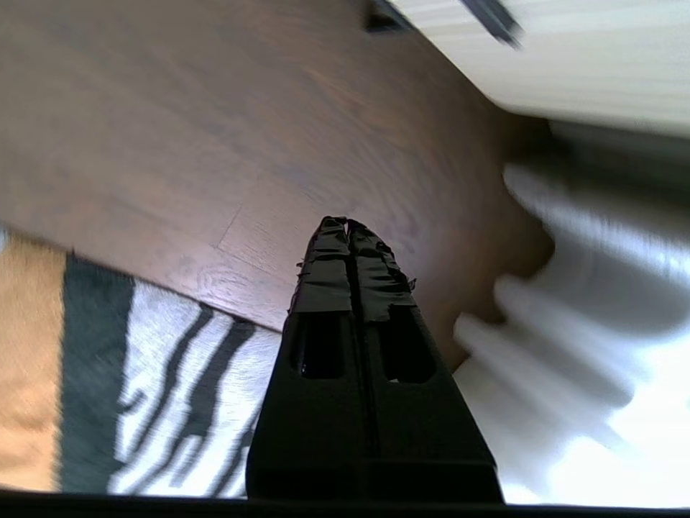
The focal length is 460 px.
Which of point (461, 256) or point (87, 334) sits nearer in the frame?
point (87, 334)

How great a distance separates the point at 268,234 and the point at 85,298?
0.855ft

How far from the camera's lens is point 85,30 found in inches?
19.12

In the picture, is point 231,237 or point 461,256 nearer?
point 231,237

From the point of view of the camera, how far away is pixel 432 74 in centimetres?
70.5

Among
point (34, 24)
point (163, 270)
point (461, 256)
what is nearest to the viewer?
point (34, 24)

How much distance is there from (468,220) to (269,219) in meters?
0.378

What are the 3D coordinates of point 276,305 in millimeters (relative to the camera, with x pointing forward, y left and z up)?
(717, 109, -72)

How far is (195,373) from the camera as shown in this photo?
0.663 meters

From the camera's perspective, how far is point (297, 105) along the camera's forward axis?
2.058 feet

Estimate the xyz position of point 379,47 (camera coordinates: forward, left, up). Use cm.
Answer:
(65.0, -4.6, 29.3)

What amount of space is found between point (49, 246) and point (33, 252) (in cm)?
1.9

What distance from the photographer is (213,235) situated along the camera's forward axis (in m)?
0.635

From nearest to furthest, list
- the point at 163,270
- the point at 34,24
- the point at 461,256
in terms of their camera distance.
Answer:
the point at 34,24 → the point at 163,270 → the point at 461,256

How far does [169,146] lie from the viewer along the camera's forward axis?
569 millimetres

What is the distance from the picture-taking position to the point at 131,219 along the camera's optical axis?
1.888 feet

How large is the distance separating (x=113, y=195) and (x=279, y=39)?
0.288 metres

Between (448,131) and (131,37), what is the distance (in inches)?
18.83

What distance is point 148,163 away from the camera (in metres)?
0.564

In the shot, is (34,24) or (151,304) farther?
(151,304)

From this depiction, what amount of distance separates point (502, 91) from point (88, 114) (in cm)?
46.8

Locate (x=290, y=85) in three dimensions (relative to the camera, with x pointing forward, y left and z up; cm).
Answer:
(61.2, 7.3, 23.0)

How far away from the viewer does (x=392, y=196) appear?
0.753m
